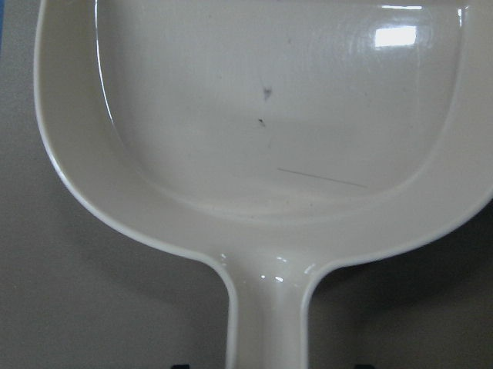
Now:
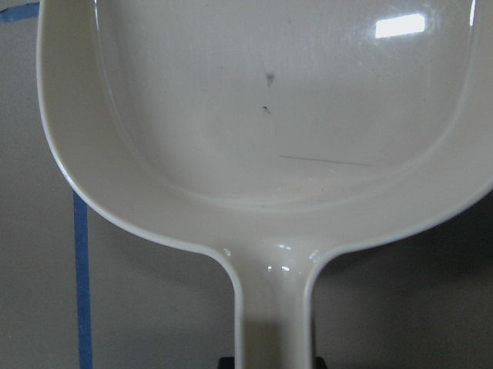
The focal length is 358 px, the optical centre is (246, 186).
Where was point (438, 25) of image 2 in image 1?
out of view
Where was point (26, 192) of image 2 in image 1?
out of view
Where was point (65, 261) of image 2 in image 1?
out of view
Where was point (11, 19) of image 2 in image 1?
out of view
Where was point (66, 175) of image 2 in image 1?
moved
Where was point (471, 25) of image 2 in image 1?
out of view
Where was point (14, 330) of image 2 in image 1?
out of view
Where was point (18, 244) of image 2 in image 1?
out of view
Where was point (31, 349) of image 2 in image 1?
out of view
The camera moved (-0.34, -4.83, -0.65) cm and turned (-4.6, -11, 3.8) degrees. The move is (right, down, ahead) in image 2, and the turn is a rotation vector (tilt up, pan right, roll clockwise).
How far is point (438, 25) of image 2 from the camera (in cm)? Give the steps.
Same point in image 1: out of view, so can't triangulate
Depth: about 18.2 cm
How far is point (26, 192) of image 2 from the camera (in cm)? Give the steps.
Same point in image 1: out of view, so can't triangulate
Depth: about 24.5 cm
